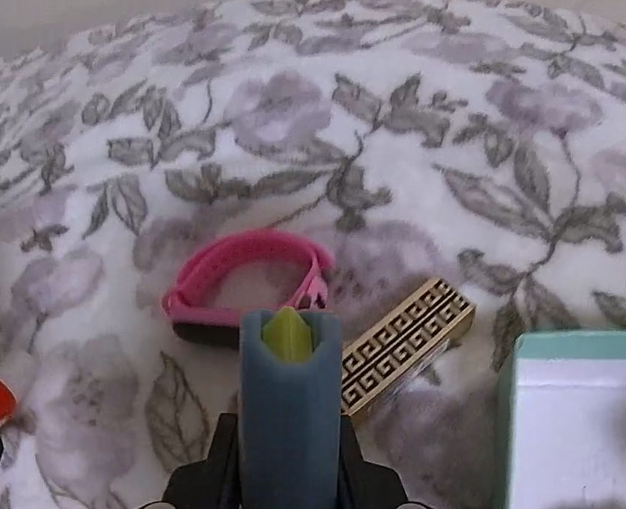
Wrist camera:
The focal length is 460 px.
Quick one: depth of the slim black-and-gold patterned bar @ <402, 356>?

14.8 cm

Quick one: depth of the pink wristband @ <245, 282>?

19.2 cm

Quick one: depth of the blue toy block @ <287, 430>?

7.7 cm

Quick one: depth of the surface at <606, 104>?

22.4 cm

